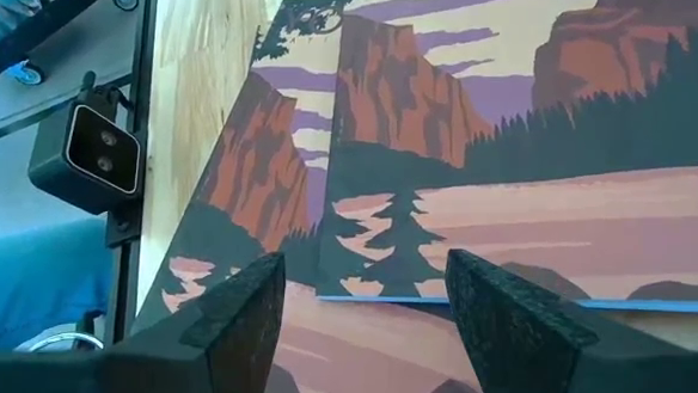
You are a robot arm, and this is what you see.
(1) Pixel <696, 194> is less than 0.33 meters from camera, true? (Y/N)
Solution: Y
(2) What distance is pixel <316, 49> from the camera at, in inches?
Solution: 9.3
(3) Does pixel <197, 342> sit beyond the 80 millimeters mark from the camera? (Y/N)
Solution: N
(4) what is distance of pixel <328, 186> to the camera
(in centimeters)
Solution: 18.5
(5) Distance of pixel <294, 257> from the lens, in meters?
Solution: 0.177
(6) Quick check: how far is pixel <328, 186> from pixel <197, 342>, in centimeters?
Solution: 13.1
